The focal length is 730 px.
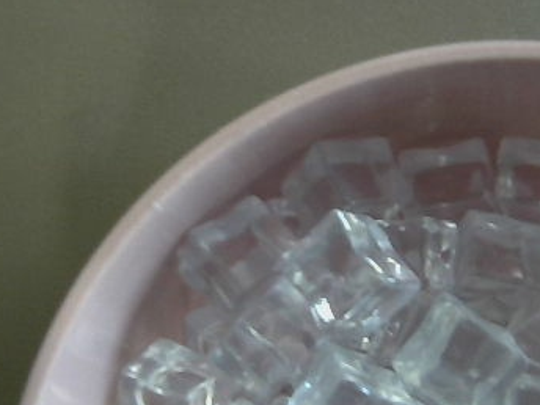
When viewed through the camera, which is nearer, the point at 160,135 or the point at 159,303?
the point at 159,303

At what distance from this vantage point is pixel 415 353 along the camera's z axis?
18.3 cm

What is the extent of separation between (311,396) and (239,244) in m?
0.043

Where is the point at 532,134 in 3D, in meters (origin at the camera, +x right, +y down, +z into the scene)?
(0.067, -0.018, 0.186)

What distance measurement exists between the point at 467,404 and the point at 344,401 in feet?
0.106

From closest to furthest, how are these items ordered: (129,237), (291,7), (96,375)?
(129,237) < (96,375) < (291,7)

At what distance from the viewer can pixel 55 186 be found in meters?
0.236

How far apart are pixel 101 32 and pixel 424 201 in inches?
4.60

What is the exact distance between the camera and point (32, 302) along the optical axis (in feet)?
0.781

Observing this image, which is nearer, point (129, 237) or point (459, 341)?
point (129, 237)

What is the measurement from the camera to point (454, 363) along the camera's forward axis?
0.603 ft

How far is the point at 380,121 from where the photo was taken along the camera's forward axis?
0.591ft

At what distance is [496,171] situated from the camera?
19.2 cm

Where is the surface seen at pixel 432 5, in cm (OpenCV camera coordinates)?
(5.3, -6.4, 23.6)

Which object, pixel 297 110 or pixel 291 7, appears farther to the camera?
pixel 291 7

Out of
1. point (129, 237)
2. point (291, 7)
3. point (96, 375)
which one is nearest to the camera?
point (129, 237)

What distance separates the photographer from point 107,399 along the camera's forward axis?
187mm

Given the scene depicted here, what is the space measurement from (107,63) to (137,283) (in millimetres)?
90

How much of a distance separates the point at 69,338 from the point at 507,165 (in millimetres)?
119

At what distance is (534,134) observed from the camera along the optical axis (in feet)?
0.608

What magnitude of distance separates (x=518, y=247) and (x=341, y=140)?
0.055 metres

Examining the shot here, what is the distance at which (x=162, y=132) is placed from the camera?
0.236 metres

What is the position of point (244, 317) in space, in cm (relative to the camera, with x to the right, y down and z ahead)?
(-0.7, 2.9, 18.4)
